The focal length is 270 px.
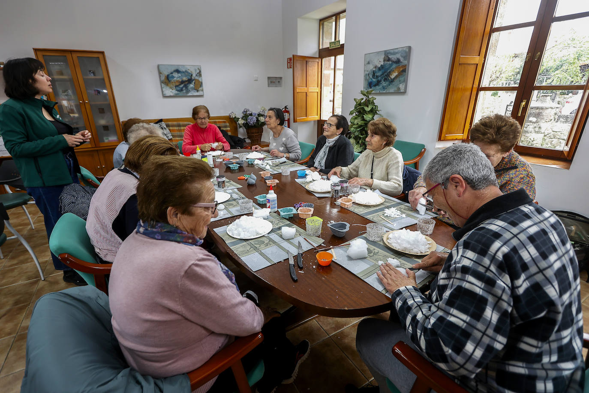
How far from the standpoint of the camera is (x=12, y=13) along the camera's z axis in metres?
4.09

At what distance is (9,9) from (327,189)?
18.9ft

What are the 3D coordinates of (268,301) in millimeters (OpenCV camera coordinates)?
(-204, 814, 2062)

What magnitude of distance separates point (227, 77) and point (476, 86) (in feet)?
15.5

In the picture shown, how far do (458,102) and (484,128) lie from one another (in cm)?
212

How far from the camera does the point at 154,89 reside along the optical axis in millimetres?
5293

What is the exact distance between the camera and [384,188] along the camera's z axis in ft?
6.85

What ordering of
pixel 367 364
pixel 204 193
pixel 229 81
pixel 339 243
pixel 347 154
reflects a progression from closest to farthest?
pixel 204 193 → pixel 367 364 → pixel 339 243 → pixel 347 154 → pixel 229 81

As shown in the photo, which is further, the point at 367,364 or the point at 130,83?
the point at 130,83

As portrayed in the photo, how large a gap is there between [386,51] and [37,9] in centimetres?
550

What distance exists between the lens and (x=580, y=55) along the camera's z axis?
253cm

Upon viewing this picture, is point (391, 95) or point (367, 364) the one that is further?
point (391, 95)

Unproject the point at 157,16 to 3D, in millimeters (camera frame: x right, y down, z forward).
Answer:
(-2605, -3402, 5055)

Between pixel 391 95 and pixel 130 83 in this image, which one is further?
pixel 130 83

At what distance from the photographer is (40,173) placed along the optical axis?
2012 mm

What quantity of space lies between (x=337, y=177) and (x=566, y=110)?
2540mm

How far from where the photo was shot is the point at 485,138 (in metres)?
1.69

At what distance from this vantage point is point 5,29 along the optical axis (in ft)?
13.4

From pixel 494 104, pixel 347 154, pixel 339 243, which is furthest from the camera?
pixel 494 104

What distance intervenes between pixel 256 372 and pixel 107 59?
19.3ft

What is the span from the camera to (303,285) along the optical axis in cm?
102

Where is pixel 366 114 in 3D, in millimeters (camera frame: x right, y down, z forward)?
(1103, -1253, 4070)

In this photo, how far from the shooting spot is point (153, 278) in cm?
73
